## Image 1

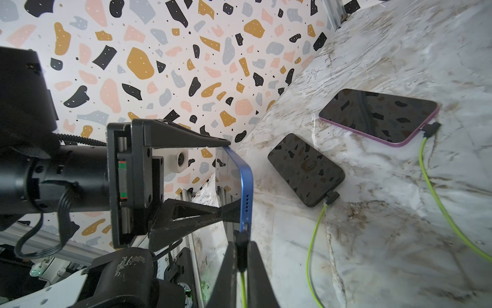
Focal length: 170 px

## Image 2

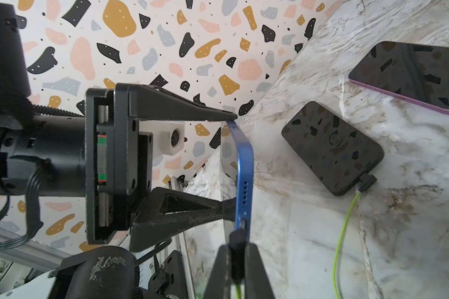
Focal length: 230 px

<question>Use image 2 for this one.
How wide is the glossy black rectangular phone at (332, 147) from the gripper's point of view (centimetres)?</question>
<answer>Around 7.0 cm</answer>
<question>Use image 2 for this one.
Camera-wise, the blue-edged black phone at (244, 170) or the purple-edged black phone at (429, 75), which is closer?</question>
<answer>The blue-edged black phone</answer>
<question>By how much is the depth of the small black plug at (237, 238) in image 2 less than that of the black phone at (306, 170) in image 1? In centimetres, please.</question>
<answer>19.1 cm</answer>
